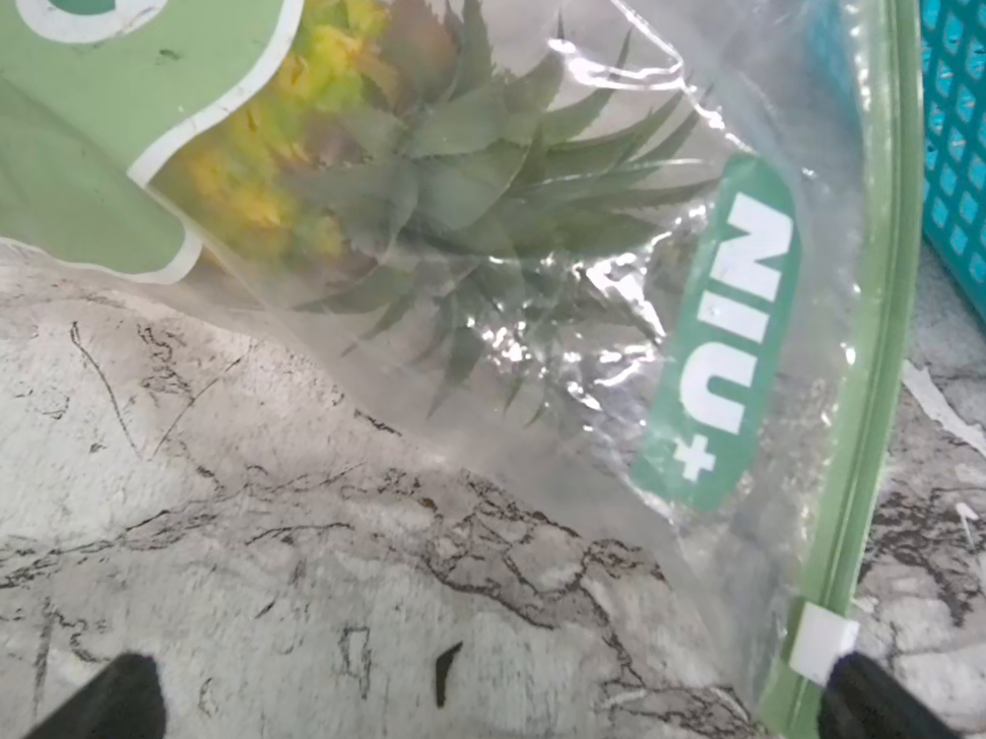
[request] Would the hand remain short of the pineapple seen at <315, 145> following a 20 centimetres forward move along its axis? (Y/N)
[reply] N.
[request] The pineapple seen at <315, 145> sideways from the fingers: how far, in cm? No need to be exact.
[reply] Left: 4 centimetres.
